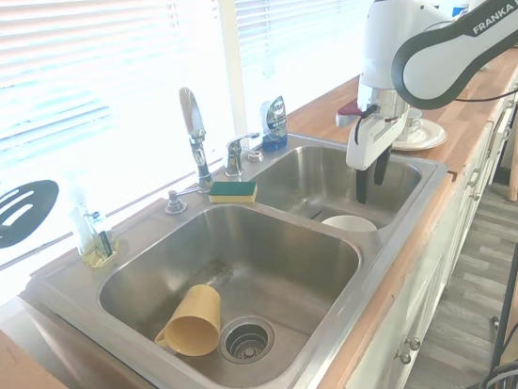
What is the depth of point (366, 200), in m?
0.714
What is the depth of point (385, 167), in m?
0.757
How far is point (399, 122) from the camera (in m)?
0.715
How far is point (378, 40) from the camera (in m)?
0.561
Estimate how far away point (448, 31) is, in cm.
45.3
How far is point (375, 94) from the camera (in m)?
0.605
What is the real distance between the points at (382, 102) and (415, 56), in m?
0.136
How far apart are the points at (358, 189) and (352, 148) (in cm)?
11.5
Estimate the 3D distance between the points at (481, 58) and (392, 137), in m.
0.265
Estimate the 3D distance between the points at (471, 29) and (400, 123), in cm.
28.5
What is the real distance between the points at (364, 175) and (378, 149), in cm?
5.4
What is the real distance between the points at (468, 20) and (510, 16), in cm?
4.3
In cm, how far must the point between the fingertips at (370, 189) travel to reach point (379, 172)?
4.5
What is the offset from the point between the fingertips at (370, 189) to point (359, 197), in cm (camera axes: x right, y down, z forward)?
-2.9, 1.7, -3.6
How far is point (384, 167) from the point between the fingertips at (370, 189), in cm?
5.5
